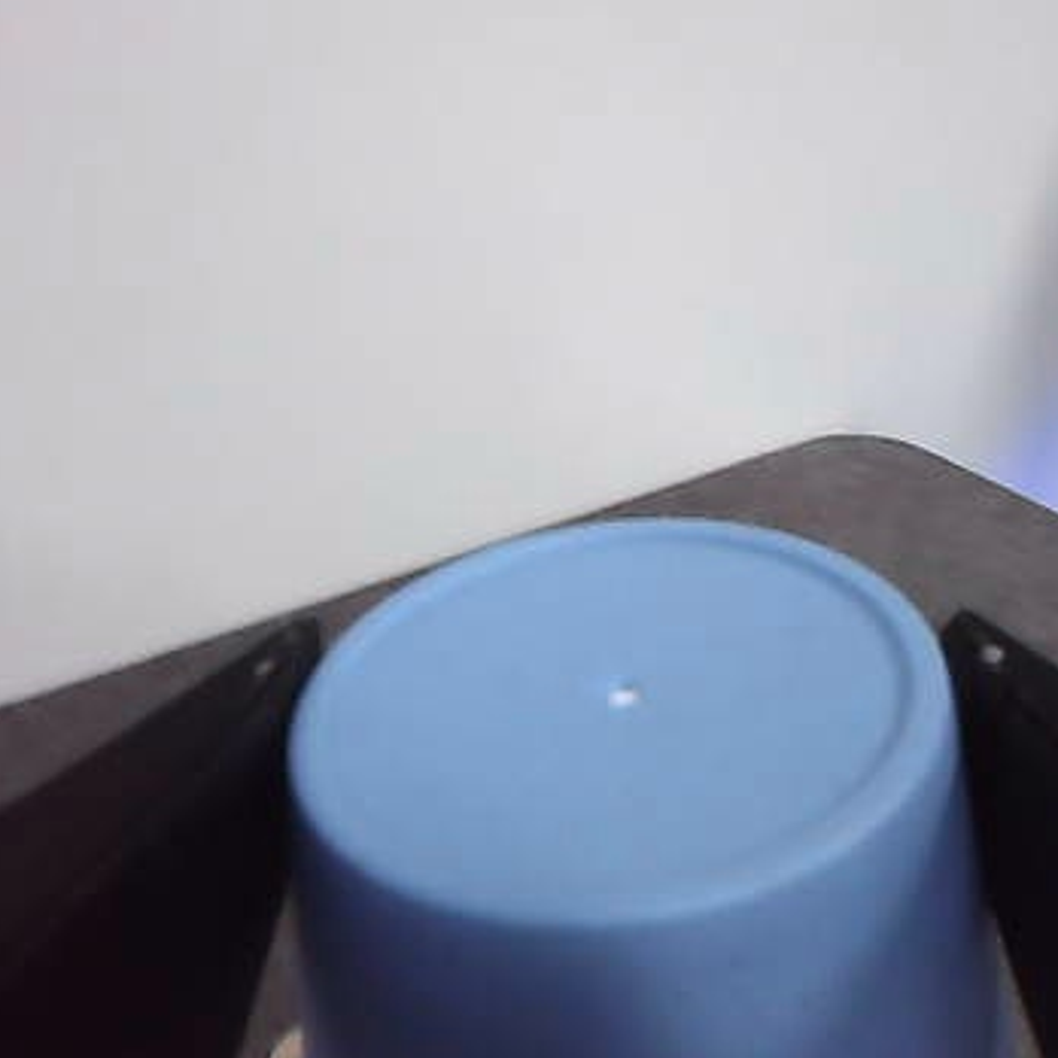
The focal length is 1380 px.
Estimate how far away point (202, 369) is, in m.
0.65
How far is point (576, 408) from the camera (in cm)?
79.7
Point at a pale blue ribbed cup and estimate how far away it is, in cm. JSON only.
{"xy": [639, 837], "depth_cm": 9.8}
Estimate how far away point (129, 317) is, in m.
0.62
